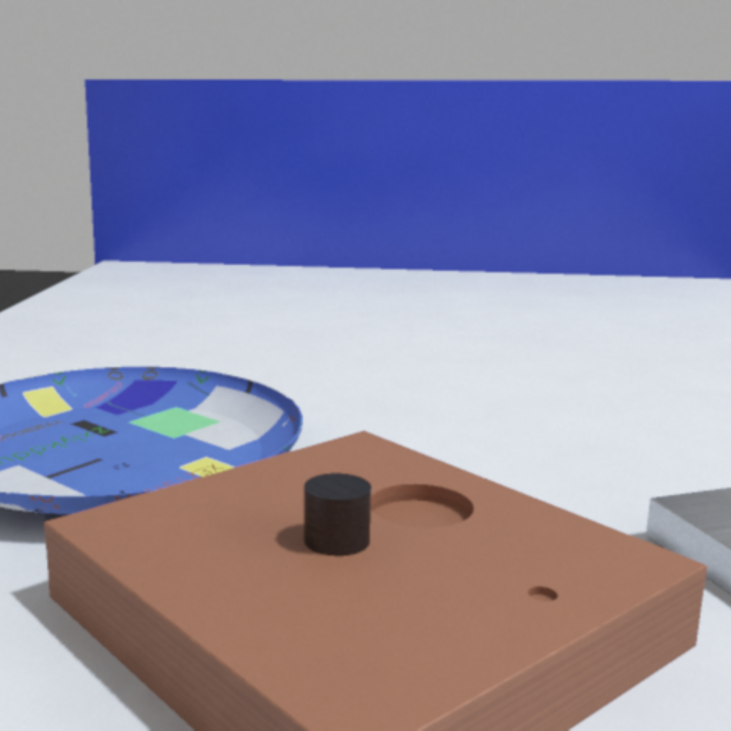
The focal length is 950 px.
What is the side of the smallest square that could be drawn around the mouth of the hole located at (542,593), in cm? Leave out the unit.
1.0
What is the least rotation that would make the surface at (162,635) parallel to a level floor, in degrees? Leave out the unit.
90
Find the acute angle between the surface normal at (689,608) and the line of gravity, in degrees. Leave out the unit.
90
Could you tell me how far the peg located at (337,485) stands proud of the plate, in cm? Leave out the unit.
2.3
